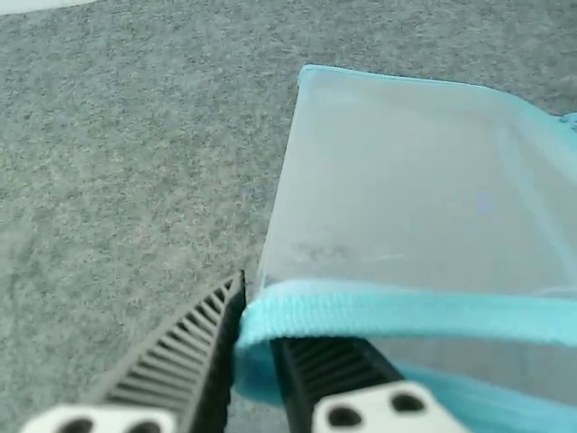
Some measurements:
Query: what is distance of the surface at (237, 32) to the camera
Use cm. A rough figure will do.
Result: 28 centimeters
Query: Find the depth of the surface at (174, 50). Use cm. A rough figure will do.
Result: 28 centimeters
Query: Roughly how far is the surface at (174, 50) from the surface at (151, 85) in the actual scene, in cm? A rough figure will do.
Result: 3 centimeters
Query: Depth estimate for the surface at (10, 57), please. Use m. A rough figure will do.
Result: 0.28 meters
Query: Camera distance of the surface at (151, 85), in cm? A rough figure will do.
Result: 26 centimeters
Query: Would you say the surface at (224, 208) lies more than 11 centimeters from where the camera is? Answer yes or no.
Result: yes
